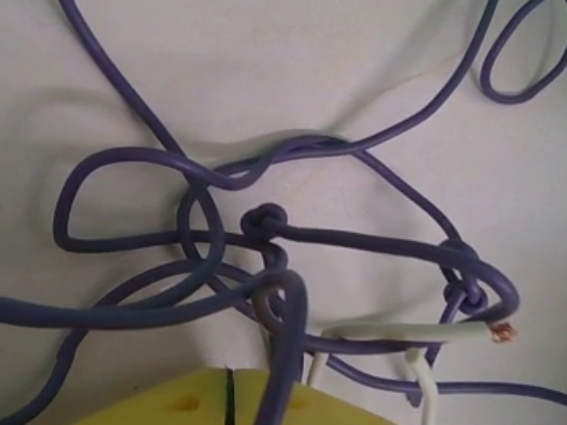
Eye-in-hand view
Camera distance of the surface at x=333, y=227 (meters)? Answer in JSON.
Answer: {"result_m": 0.109}
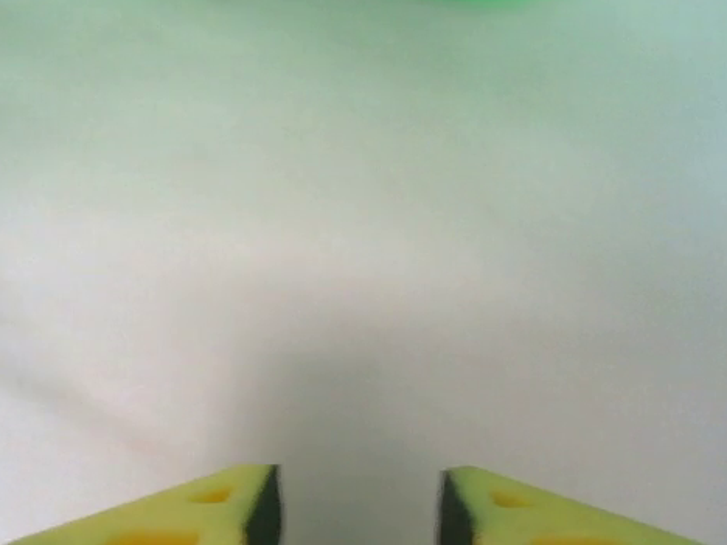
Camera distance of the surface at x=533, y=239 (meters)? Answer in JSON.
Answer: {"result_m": 0.125}
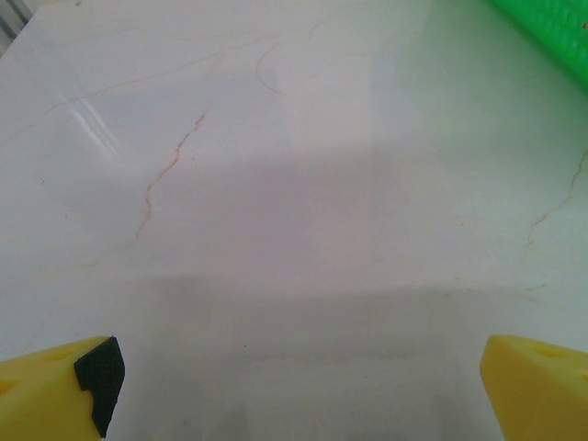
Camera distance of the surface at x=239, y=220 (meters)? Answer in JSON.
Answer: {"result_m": 0.176}
